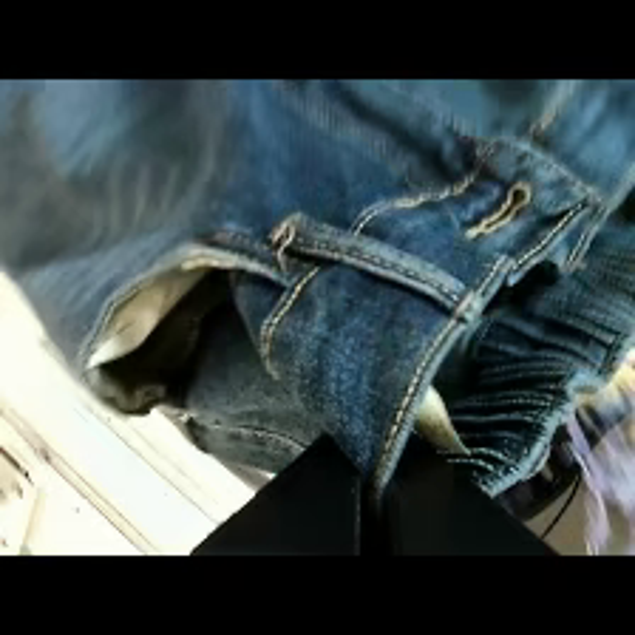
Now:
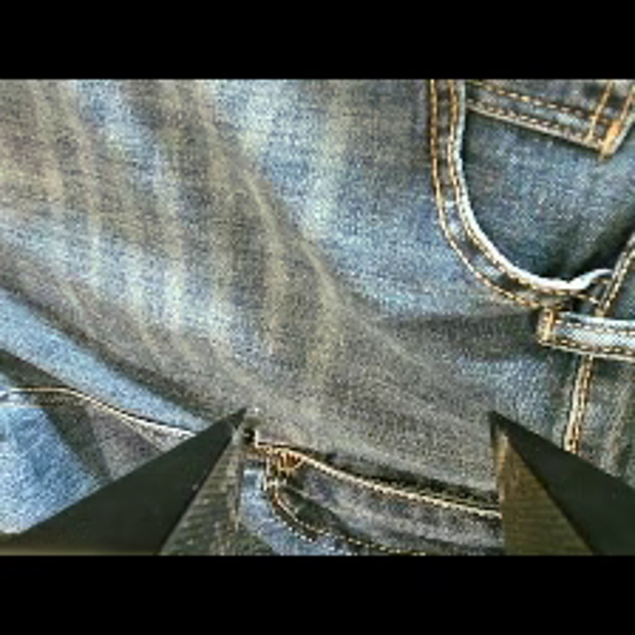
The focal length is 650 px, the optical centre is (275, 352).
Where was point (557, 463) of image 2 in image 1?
on the gripper
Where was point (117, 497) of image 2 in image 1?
on the gripper
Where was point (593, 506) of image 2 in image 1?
on the gripper
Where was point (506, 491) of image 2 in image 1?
on the gripper
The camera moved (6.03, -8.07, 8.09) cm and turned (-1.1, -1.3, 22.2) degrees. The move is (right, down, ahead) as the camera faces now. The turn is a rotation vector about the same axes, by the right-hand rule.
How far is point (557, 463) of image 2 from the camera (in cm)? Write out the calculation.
In image 1: it moves with the camera, so can't triangulate
Depth ~ 13.0 cm
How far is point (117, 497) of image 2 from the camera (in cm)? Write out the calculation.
In image 1: it moves with the camera, so can't triangulate
Depth ~ 11.5 cm
